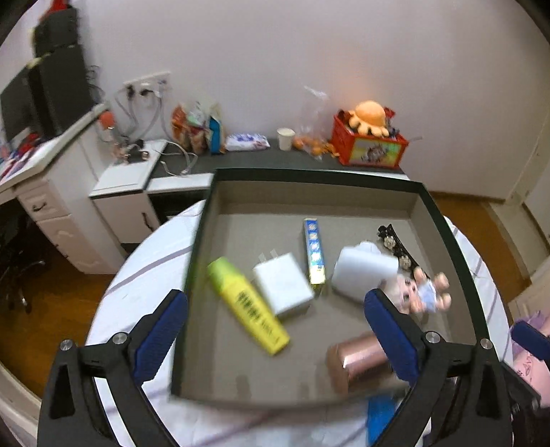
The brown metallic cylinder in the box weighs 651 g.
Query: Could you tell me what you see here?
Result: A large open box with a black rim holds several small objects on a round table with a striped white covering, with a cluttered desk against the wall behind it.
Query: Tell me the distance from the viewpoint to the black hair clip located at x=399, y=248. Report lengths in inches. Use a full sentence.
Result: The black hair clip located at x=399, y=248 is at a depth of 9.3 inches.
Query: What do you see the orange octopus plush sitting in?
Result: A red box
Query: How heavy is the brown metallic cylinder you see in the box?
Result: 651 g
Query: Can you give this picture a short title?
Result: Open box of assorted small items
Query: Range to the small doll located at x=422, y=290, in inches? Use a full sentence.
Result: Looking through the camera, the small doll located at x=422, y=290 is about 6.7 inches away.
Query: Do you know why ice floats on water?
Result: Ice floats because it is less dense than liquid water.
